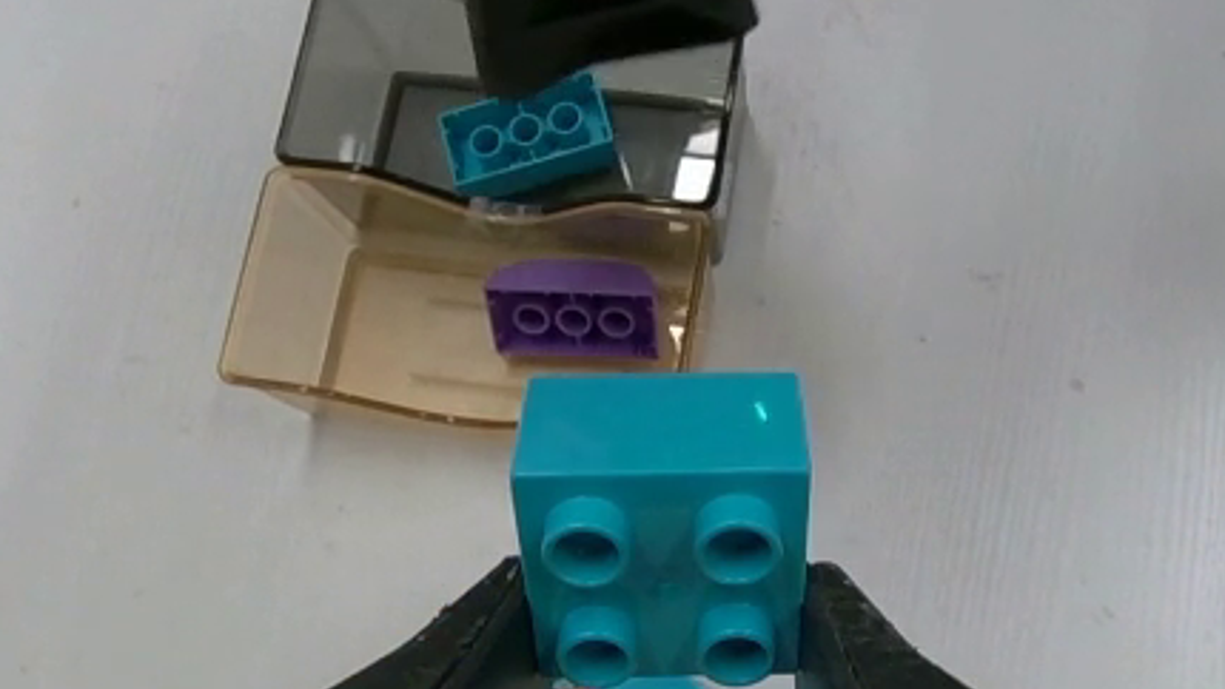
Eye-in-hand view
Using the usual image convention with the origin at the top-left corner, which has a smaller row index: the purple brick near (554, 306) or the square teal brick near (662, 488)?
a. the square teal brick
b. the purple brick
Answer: b
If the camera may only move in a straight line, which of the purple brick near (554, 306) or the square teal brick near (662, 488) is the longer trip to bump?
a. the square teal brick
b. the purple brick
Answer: b
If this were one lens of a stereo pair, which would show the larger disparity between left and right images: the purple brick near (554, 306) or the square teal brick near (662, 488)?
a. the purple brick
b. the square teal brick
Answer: b
